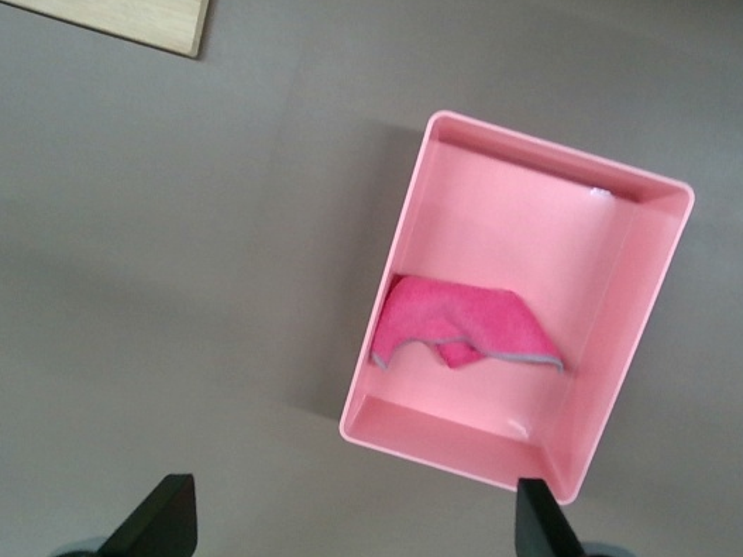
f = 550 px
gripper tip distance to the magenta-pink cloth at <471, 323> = 39 centimetres.
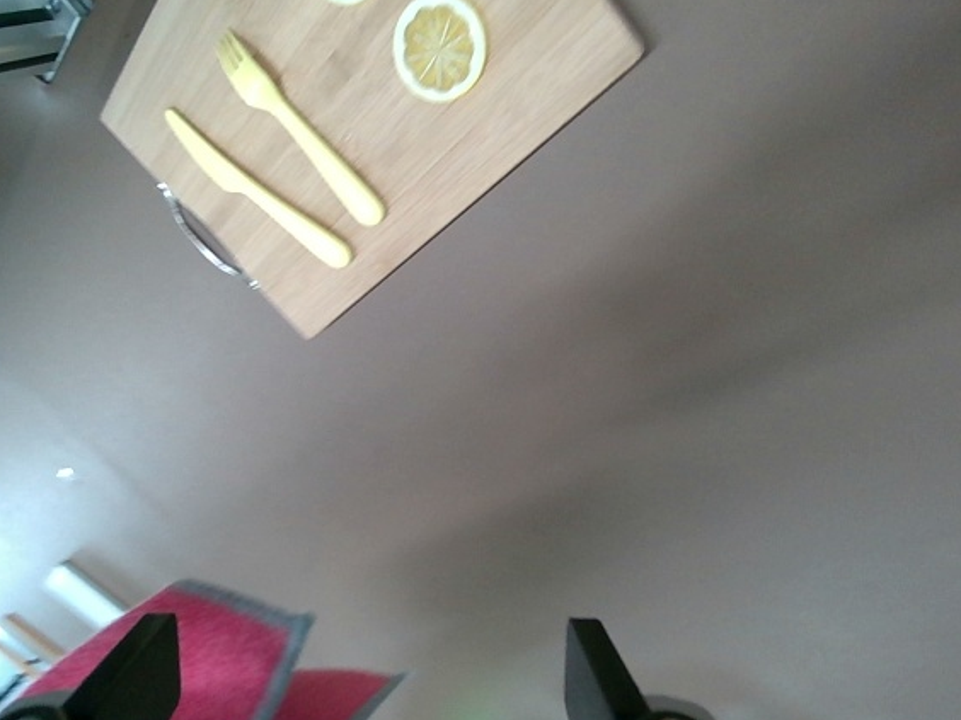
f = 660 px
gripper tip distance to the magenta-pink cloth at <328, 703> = 15 centimetres.
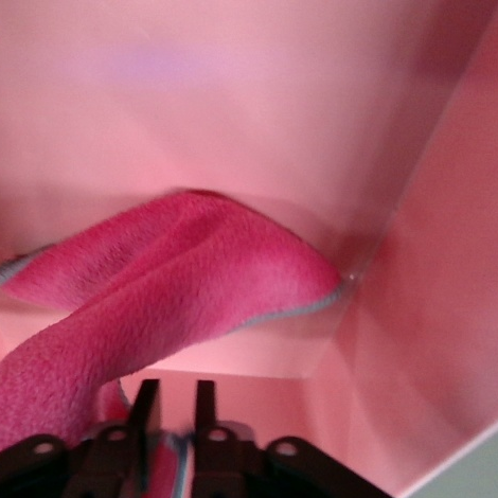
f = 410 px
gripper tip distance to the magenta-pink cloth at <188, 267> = 6 centimetres.
